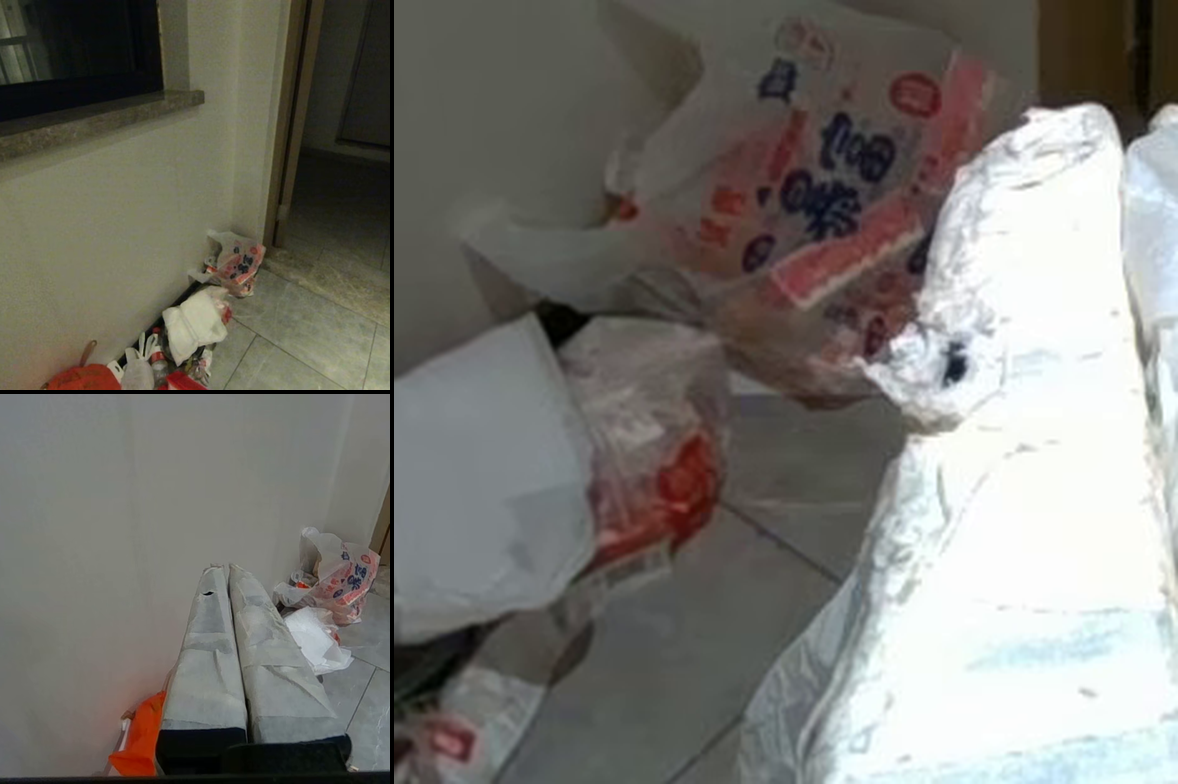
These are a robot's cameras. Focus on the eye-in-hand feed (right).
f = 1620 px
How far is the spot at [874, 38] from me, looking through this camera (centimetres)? I'd estimate 118.9 centimetres.
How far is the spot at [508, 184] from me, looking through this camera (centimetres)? I'd estimate 120.4 centimetres.
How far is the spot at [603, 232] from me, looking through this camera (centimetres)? I'd estimate 117.0 centimetres.
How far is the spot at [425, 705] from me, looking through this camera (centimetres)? I'd estimate 100.4 centimetres.
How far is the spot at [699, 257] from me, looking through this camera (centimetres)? I'd estimate 118.6 centimetres.
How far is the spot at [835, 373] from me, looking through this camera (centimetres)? I'd estimate 119.5 centimetres.
